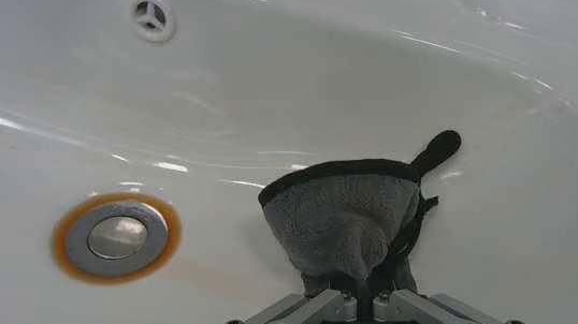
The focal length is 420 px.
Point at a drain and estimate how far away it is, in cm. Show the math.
Location: (116, 236)
Edges: (66, 239), (167, 239)
Apparent size = 167 - 66 = 101 px
Physical size: about 5.9 cm
Distance from the camera = focal length * physical size / apparent size = 420 * 5.9 / 101 = 24.5 cm
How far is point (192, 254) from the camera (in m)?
0.261
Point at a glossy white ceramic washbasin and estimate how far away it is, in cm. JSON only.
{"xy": [516, 58], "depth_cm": 24.8}
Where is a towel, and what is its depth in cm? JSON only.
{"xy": [338, 217], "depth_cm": 20.7}
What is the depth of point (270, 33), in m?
0.247
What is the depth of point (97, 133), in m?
0.282
